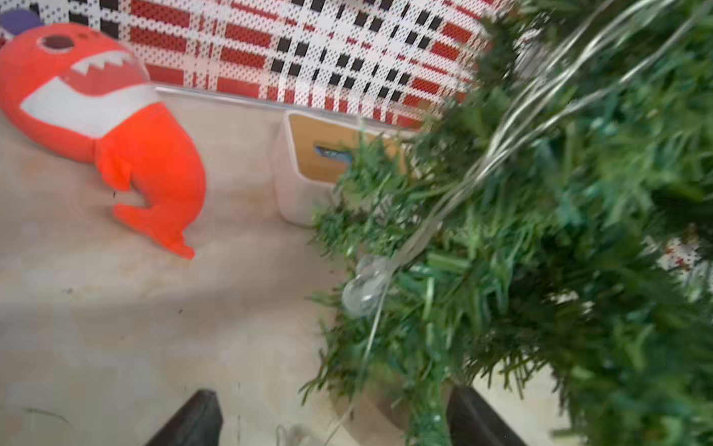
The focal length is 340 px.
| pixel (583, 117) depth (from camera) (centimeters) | 11.7 |
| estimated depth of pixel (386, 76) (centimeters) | 64.0 |
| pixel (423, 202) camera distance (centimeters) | 14.5 |
